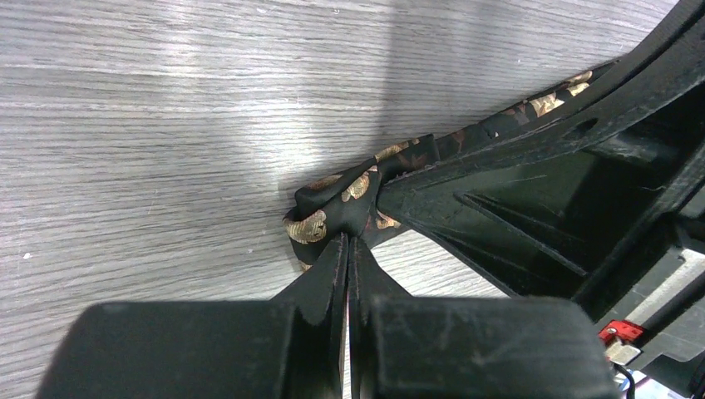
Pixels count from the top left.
[request] Who's farther from the camera here, pixel (x=268, y=265) or pixel (x=699, y=145)?
[reply] pixel (x=268, y=265)
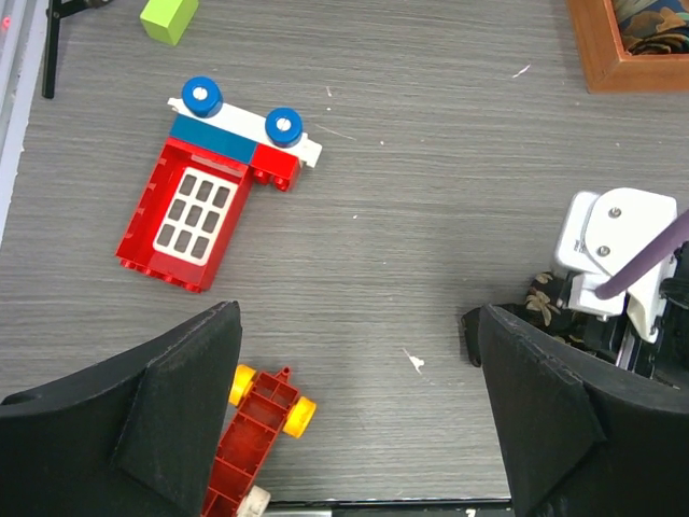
[request] Who's farther from the camera here, pixel (x=561, y=253) or pixel (x=152, y=273)?
[reply] pixel (x=152, y=273)
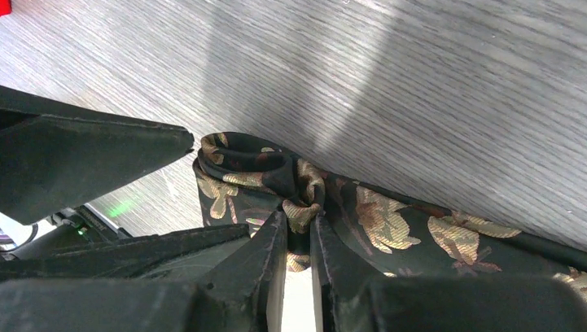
[request] Who's farther from the camera here, pixel (x=97, y=102) or pixel (x=288, y=102)?
[reply] pixel (x=97, y=102)
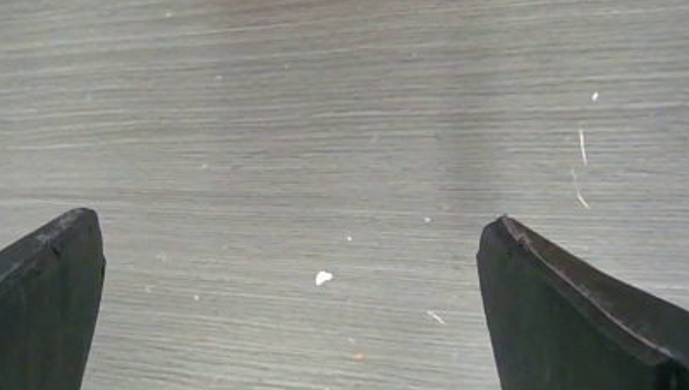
[request] Who's farther from the camera here, pixel (x=500, y=239) or pixel (x=153, y=365)?
[reply] pixel (x=153, y=365)
